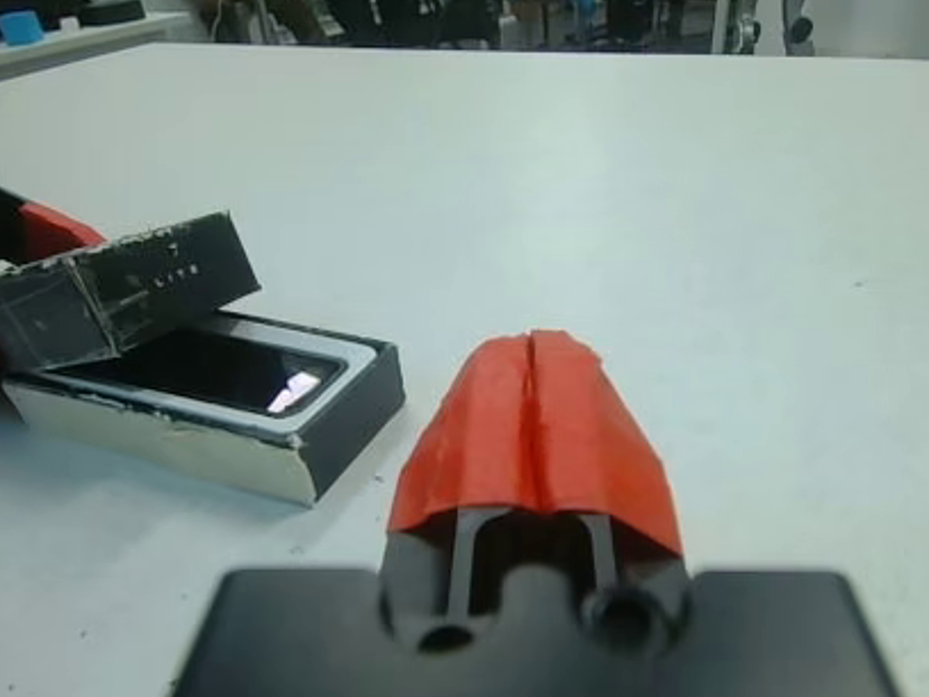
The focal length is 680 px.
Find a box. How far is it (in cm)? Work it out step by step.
Location: (217, 402)
Edge pixels: (65, 370), (378, 429)
Apparent size = √((378 − 65)² + (429 − 370)²) = 319 px
Real size ≈ 9.0 cm
Depth = focal length × real size ÷ apparent size = 680 × 9.0 ÷ 319 = 19.2 cm
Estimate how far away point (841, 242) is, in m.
0.28
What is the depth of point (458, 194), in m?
0.35
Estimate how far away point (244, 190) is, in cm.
37.9
